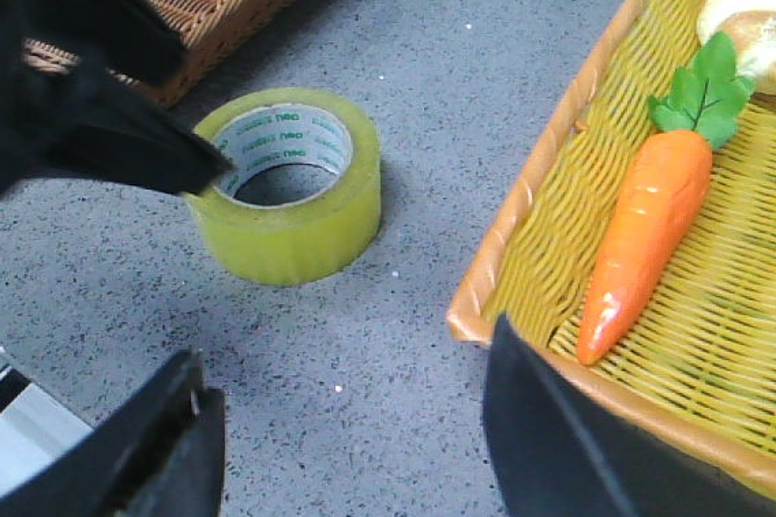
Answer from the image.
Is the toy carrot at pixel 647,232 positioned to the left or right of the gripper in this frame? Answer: Right
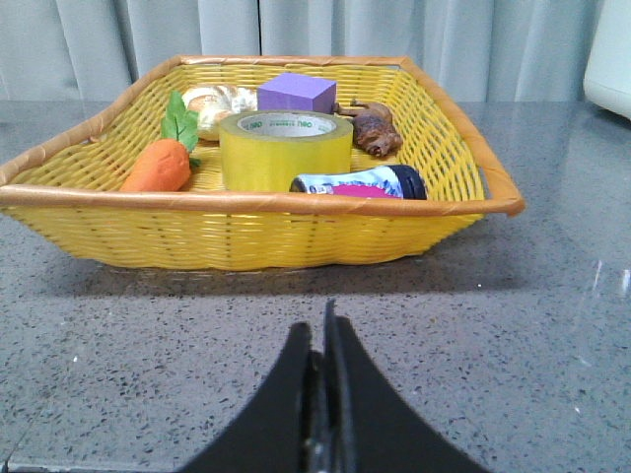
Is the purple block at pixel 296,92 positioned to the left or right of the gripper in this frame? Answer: Left
